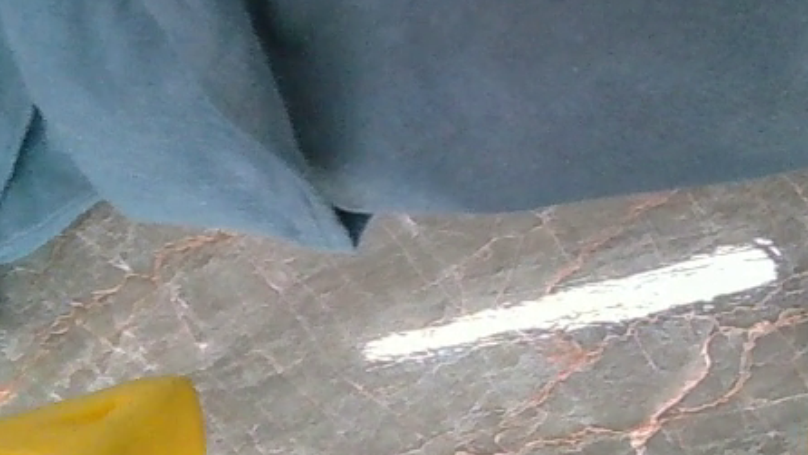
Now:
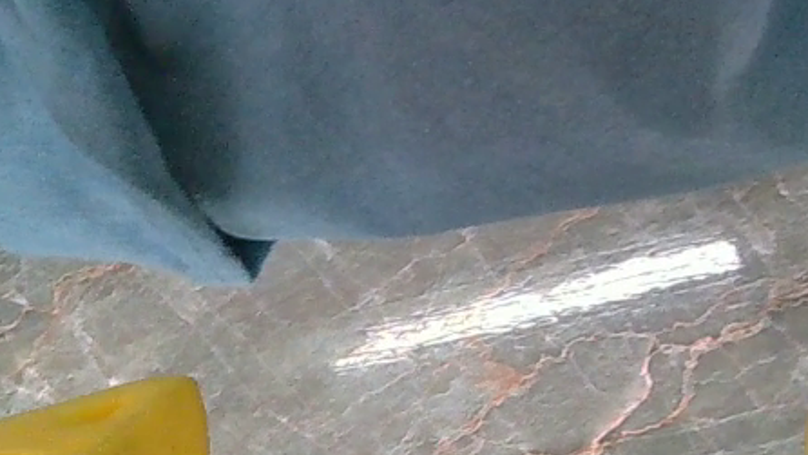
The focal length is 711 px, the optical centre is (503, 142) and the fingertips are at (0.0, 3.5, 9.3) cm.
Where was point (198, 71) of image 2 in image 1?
[321, 56]
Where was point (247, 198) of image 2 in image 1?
[359, 171]
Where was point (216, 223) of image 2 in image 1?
[329, 194]
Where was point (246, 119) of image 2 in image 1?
[363, 99]
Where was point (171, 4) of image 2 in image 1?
out of view
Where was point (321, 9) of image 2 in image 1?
[443, 4]
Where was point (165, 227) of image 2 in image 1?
[287, 194]
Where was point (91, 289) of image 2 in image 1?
[190, 257]
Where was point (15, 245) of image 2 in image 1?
[138, 211]
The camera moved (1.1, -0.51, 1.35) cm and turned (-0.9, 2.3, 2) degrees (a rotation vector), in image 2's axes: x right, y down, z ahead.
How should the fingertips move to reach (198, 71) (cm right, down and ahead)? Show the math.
Match in image 1: (321, 56)
Lens distortion: small
Corrected for the turn = (321, 56) rotated by (0.9, -2.3, -2) degrees = (287, 51)
Parallax in x = 287 - 198 = 89 px
Pixels from centre = 287 - 503 = -216 px
Depth = (focal length · move right - pixels from centre · move ahead) / parallax = (711 · 1.1 - (-216) · 1.35) / 89 = (782.1 - (-291.6)) / 89 = 1073.7 / 89 = 12.1 cm
Right of the camera = (x - centre x) · depth / focal length = (198 - 503) · 12.1 / 711 = -5.2 cm
Down from the camera = (y - centre y) · depth / focal length = (71 - 142) · 12.1 / 711 = -1.2 cm
From the fingertips = (right, down, depth) - fingertips = (-5.2, -1.2, 12.1) - (0.0, 3.5, 9.3) = (-5.2, -4.7, 2.8) cm
Would closing now pinch that exact spot? no
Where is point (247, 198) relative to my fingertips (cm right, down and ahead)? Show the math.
Match in image 1: (359, 171)
Lens distortion: small
Corrected for the turn = (359, 171) rotated by (0.9, -2.3, -2) degrees = (330, 166)
Parallax in x = 330 - 247 = 83 px
Pixels from centre = 330 - 503 = -173 px
Depth = (focal length · move right - pixels from centre · move ahead) / parallax = (711 · 1.1 - (-173) · 1.35) / 83 = (782.1 - (-233.55)) / 83 = 1015.65 / 83 = 12.2 cm
Right of the camera = (x - centre x) · depth / focal length = (247 - 503) · 12.2 / 711 = -4.4 cm
Down from the camera = (y - centre y) · depth / focal length = (198 - 142) · 12.2 / 711 = 1.0 cm
From the fingertips = (right, down, depth) - fingertips = (-4.4, 1.0, 12.2) - (0.0, 3.5, 9.3) = (-4.4, -2.5, 2.9) cm
Would closing now pinch that exact spot? no
